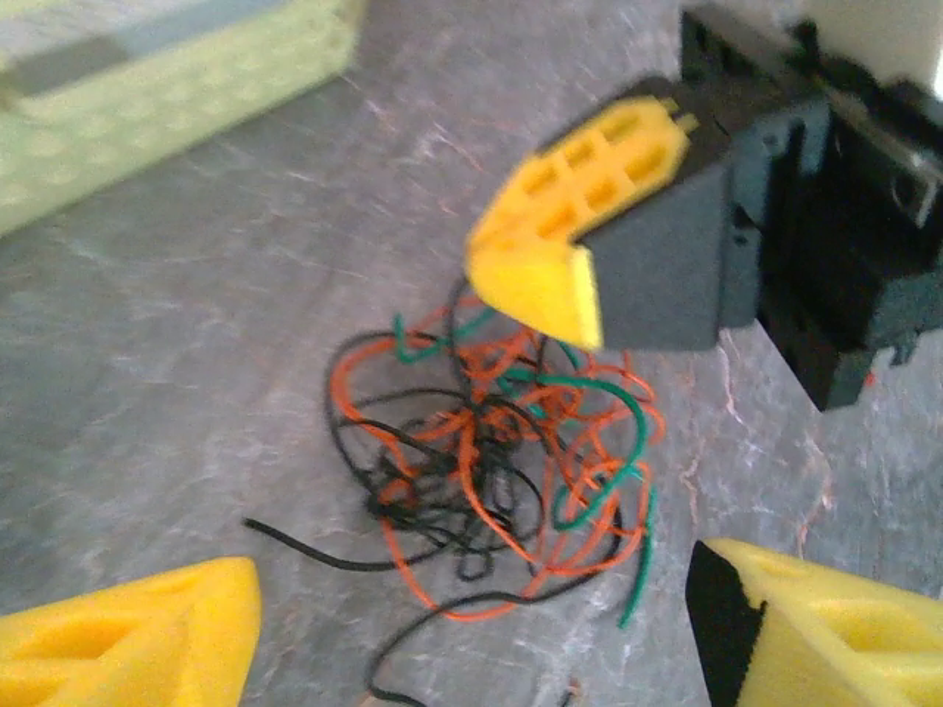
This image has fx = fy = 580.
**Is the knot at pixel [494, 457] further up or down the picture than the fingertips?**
up

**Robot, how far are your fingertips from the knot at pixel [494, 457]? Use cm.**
13.0

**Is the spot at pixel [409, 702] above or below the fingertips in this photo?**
below

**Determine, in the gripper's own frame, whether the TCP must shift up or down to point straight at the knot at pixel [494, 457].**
down

